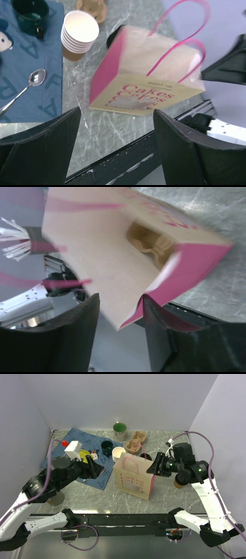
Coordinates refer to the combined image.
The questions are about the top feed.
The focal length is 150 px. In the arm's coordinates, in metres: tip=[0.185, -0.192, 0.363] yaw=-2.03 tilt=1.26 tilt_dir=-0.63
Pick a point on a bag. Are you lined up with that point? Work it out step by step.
Bag: pixel (153, 65)
Where the gripper would land if it went straight down: (64, 133)
Error right in the picture ≈ 0.109 m
Error up in the picture ≈ 0.114 m
Picture right, in the arm's axes = (cos(yaw), sin(yaw)) = (cos(-2.03), sin(-2.03)) = (-0.443, -0.896)
Picture up, in the arm's axes = (-sin(yaw), cos(yaw)) = (0.896, -0.443)
Move = error right · picture right + error up · picture up = 0.109 · (-0.443, -0.896) + 0.114 · (0.896, -0.443) = (0.054, -0.148) m
New position = tip + move = (0.185, -0.192) + (0.054, -0.148) = (0.239, -0.340) m
Length of the move = √(0.054² + (-0.148)²) = 0.158 m
Lined up (within 0.02 m)? 0.158 ≥ 0.02, so no
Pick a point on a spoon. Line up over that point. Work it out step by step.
Spoon: pixel (23, 90)
Where the gripper would land if it went straight down: (64, 133)
Error right in the picture ≈ -0.124 m
Error up in the picture ≈ 0.108 m
Picture right, in the arm's axes = (cos(yaw), sin(yaw)) = (cos(-2.03), sin(-2.03)) = (-0.443, -0.896)
Picture up, in the arm's axes = (-sin(yaw), cos(yaw)) = (0.896, -0.443)
Move = error right · picture right + error up · picture up = -0.124 · (-0.443, -0.896) + 0.108 · (0.896, -0.443) = (0.152, 0.063) m
New position = tip + move = (0.185, -0.192) + (0.152, 0.063) = (0.337, -0.129) m
Length of the move = √(0.152² + 0.063²) = 0.165 m
Lined up before moving (within 0.02 m)? 0.165 ≥ 0.02, so no
